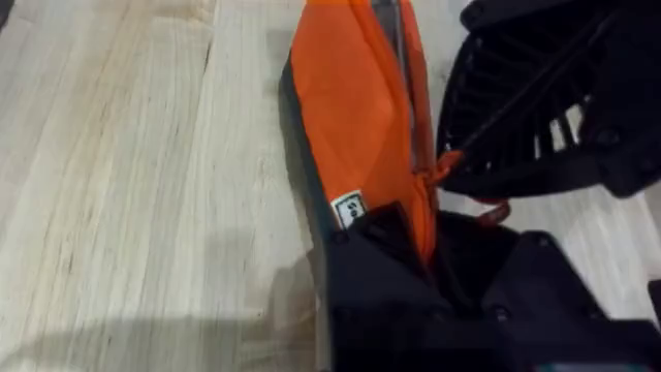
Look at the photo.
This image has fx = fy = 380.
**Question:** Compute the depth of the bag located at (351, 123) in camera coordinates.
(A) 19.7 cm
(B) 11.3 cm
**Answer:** (A) 19.7 cm

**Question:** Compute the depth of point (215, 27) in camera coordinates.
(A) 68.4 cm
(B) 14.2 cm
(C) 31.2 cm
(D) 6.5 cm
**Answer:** (C) 31.2 cm

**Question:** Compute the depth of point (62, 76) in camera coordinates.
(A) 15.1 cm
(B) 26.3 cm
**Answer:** (B) 26.3 cm

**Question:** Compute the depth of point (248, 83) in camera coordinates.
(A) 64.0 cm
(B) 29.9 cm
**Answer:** (B) 29.9 cm

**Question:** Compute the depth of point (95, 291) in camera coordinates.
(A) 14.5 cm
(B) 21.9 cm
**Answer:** (B) 21.9 cm

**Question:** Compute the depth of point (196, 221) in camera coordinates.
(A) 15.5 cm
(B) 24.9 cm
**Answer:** (B) 24.9 cm

